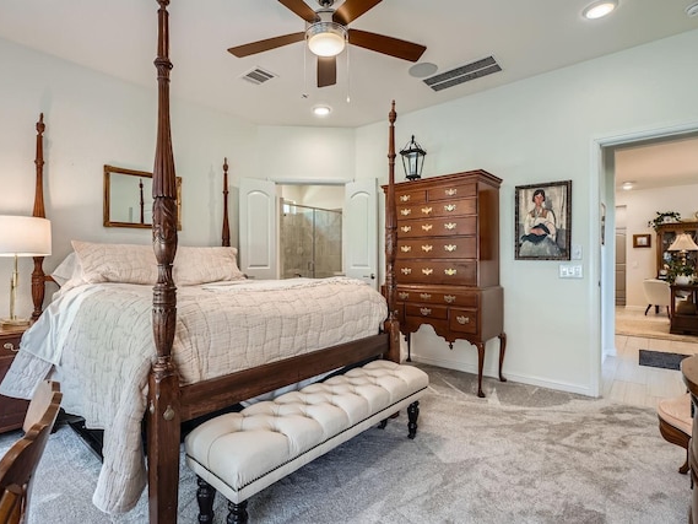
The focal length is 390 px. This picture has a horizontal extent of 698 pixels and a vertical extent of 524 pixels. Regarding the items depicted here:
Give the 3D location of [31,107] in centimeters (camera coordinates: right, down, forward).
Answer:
(-249, -121, 295)

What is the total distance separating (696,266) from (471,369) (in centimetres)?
657

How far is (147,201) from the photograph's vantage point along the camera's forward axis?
367cm

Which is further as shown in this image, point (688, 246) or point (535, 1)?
point (688, 246)

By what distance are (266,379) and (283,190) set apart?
18.3 feet

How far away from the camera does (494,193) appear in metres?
3.76

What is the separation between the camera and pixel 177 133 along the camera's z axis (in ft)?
12.9

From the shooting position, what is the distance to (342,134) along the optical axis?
15.9 feet

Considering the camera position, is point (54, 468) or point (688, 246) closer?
point (54, 468)

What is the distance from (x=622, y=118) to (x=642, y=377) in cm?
249

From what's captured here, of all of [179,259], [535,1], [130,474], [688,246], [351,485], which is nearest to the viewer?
[130,474]

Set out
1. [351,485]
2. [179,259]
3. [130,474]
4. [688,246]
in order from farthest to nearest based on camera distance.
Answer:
[688,246] → [179,259] → [351,485] → [130,474]

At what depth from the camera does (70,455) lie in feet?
7.50

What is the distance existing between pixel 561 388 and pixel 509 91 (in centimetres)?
280

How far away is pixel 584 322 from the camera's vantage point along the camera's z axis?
3401 millimetres

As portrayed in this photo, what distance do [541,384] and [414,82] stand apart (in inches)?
120

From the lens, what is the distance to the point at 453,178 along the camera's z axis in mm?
3538

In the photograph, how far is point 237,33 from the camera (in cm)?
281

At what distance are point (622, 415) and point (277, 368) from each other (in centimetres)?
264

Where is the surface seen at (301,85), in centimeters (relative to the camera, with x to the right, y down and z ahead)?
(-46, -168, 366)

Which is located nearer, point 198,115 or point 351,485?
point 351,485

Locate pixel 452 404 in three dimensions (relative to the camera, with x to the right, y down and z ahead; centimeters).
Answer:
(83, 115, 315)

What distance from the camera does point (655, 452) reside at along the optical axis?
2387 mm
